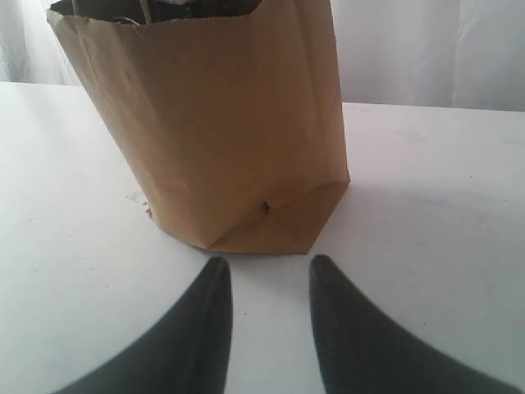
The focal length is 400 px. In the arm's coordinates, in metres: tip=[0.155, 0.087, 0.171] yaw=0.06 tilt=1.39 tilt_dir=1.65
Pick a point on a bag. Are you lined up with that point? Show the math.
Bag: at (221, 123)
Spot straight below the gripper: below the picture
Offset right in the picture ≈ -0.032 m
Offset up in the picture ≈ 0.195 m
Picture right, in the arm's axes = (cos(yaw), sin(yaw)) = (cos(0.06), sin(0.06)) = (0.998, 0.060)
Picture up, in the arm's axes = (-sin(yaw), cos(yaw)) = (-0.060, 0.998)
Move = offset right × picture right + offset up × picture up = -0.032 × (0.998, 0.060) + 0.195 × (-0.060, 0.998) = (-0.044, 0.193) m
Goal = tip + move = (0.155, 0.087) + (-0.044, 0.193) = (0.111, 0.280) m
Distance to move = √((-0.044)² + 0.193²) = 0.198 m
Lined up (within 0.02 m)? 0.198 ≥ 0.02, so no
